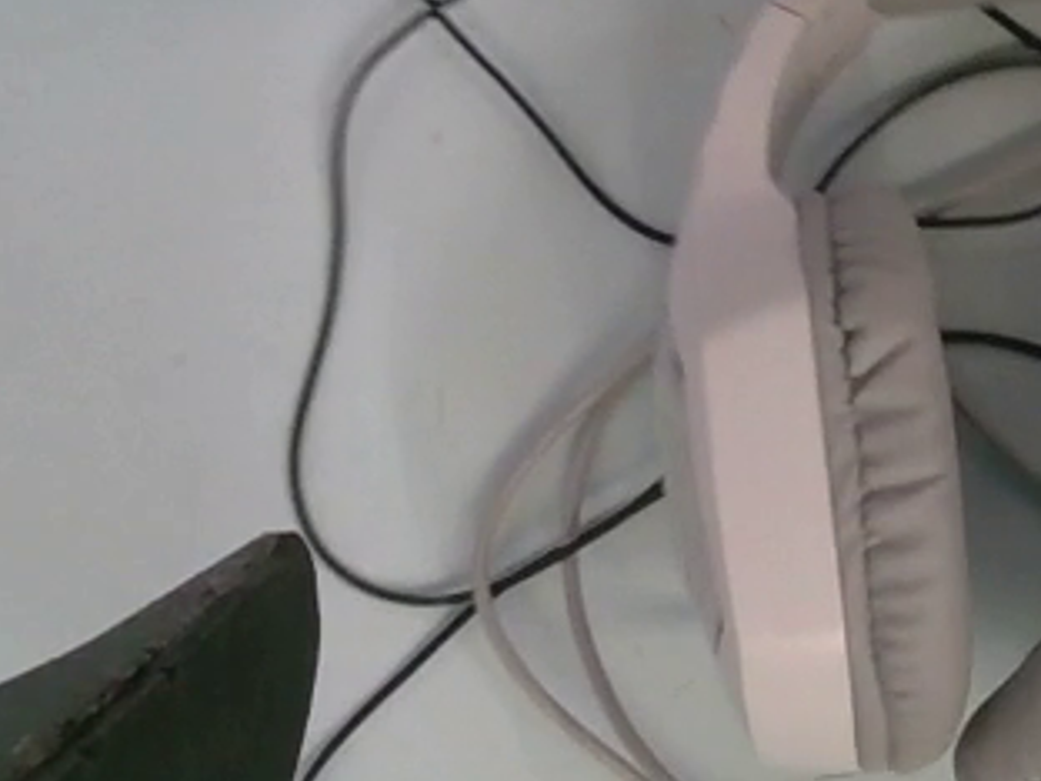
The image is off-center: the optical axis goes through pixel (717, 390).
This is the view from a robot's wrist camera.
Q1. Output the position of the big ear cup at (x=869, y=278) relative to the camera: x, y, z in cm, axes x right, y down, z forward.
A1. (2.6, -2.0, 25.2)

